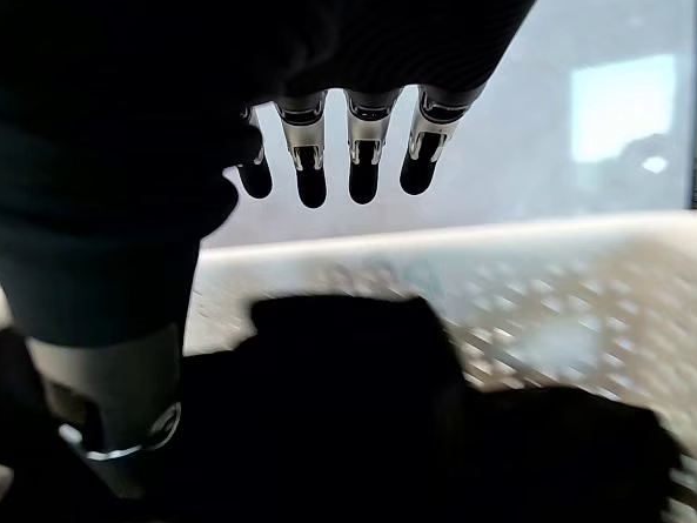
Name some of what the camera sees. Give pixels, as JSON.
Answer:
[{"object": "dark cloth", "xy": [354, 427]}]

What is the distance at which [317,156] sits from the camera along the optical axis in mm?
165

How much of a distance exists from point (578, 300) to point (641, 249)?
0.121ft

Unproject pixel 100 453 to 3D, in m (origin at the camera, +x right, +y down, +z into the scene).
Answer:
(-0.049, 0.038, 0.070)

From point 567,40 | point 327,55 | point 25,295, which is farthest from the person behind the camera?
point 567,40

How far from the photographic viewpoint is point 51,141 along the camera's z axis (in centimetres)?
4.2

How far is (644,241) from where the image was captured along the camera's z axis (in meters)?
0.186

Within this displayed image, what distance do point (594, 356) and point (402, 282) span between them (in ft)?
0.361

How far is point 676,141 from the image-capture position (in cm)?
40.7

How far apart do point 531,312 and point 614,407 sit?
0.059 metres

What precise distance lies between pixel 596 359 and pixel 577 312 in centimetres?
2.7

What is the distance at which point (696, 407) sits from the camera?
0.527ft

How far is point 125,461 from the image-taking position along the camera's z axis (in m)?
0.073

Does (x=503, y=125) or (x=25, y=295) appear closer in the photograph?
(x=25, y=295)

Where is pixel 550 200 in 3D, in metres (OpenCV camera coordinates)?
(0.233, -0.070, 0.441)

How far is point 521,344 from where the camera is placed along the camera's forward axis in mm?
216

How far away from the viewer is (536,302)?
0.693ft

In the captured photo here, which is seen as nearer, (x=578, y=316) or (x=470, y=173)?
(x=578, y=316)
